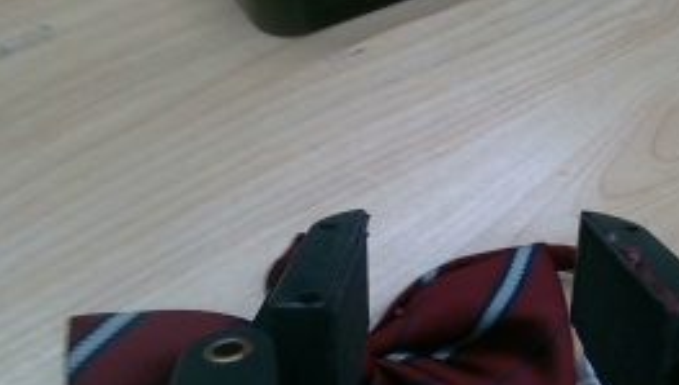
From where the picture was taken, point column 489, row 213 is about 18.5 cm away.
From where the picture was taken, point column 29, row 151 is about 20.8 cm away.
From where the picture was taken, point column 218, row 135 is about 20.9 cm away.
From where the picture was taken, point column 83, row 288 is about 17.7 cm away.
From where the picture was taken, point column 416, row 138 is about 20.5 cm away.
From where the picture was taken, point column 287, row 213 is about 18.9 cm away.
